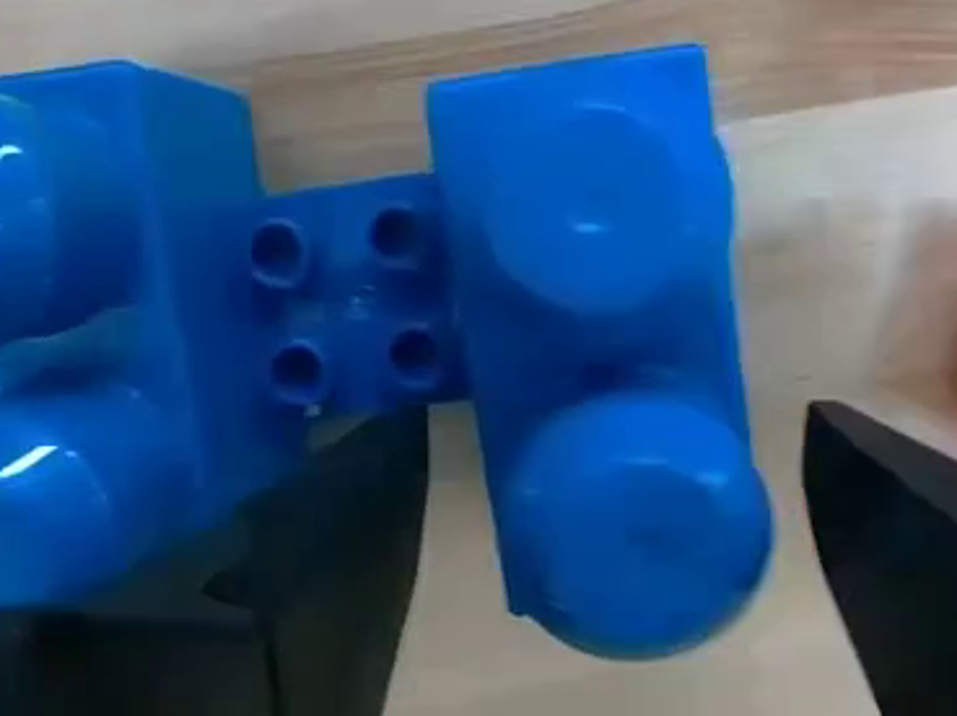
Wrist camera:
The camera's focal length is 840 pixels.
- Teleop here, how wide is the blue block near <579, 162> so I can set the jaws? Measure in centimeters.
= 2.8
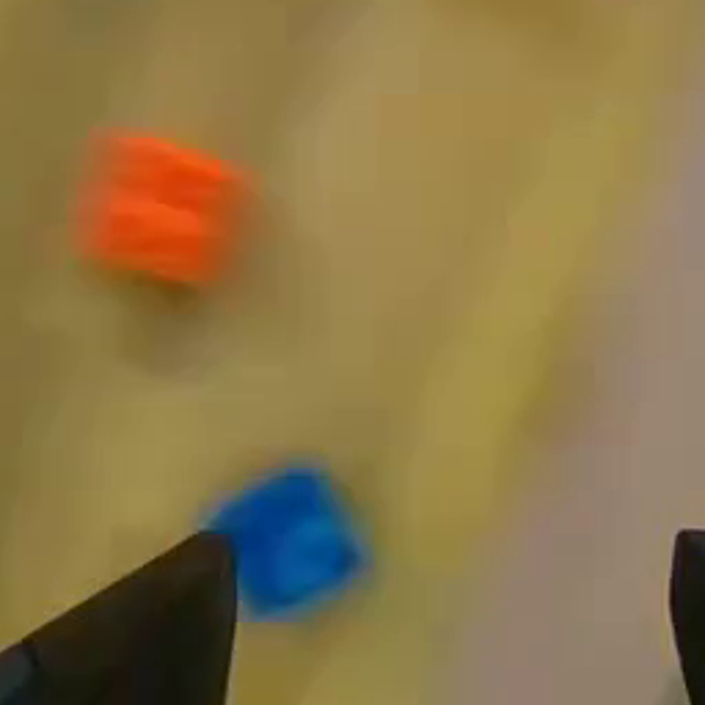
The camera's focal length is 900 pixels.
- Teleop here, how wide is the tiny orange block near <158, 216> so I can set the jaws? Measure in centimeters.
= 3.3
